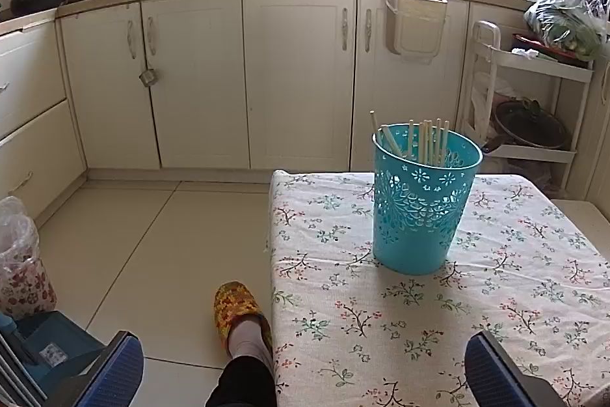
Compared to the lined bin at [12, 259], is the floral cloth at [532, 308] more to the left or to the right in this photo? Right.
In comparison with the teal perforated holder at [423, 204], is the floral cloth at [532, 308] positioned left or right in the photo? Right.
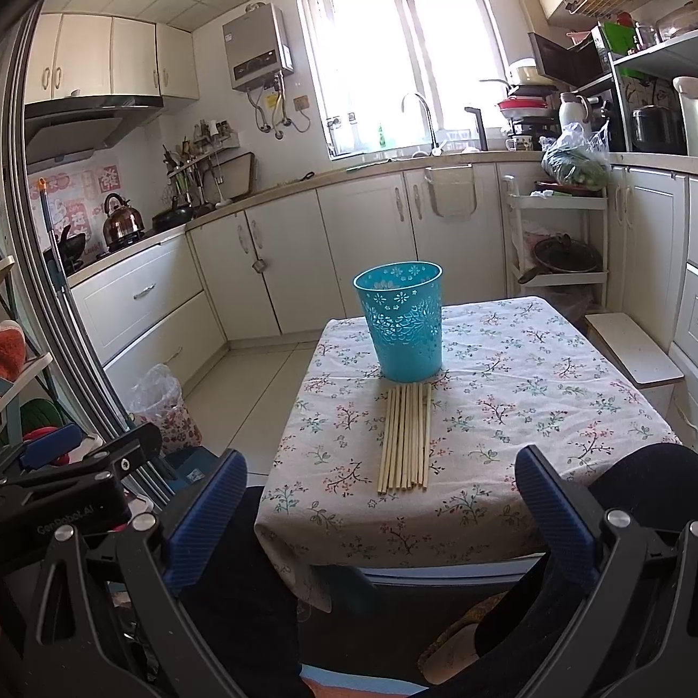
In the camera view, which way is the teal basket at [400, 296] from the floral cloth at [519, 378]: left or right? Left.
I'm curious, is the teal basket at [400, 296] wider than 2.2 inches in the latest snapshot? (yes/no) Yes.
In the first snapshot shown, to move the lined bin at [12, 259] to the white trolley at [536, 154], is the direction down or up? Up.
